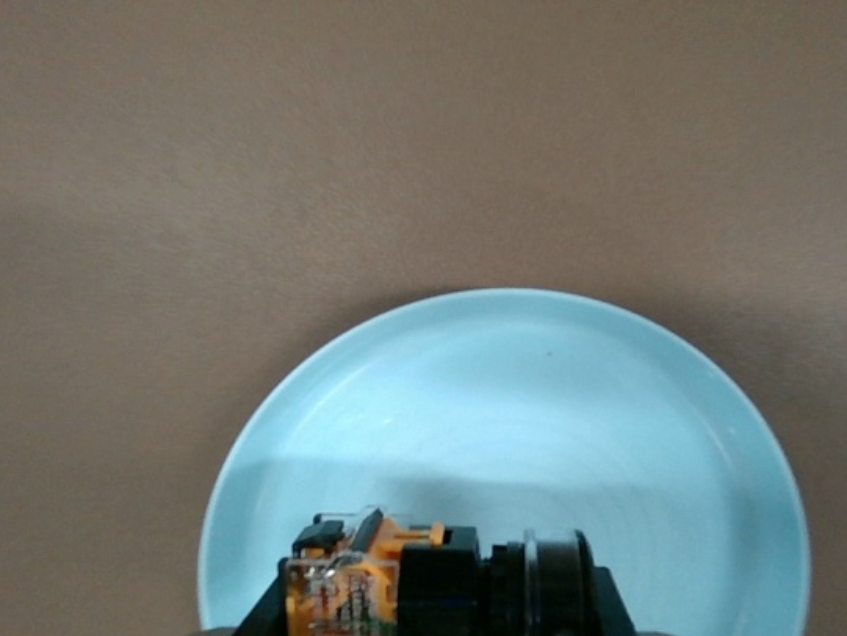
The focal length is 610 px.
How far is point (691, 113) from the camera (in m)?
0.18
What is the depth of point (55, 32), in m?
0.18
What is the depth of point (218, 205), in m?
0.18
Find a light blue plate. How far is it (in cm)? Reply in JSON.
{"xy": [498, 411], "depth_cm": 19.1}
